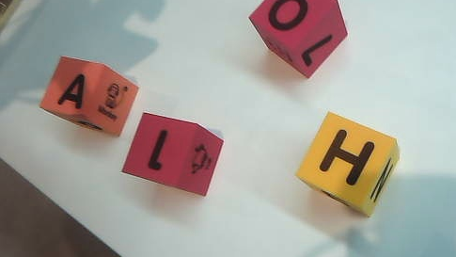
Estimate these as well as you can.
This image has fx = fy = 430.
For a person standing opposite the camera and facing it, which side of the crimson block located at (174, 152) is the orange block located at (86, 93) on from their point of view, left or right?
right
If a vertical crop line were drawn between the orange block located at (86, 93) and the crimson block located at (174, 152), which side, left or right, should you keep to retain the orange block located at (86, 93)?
left
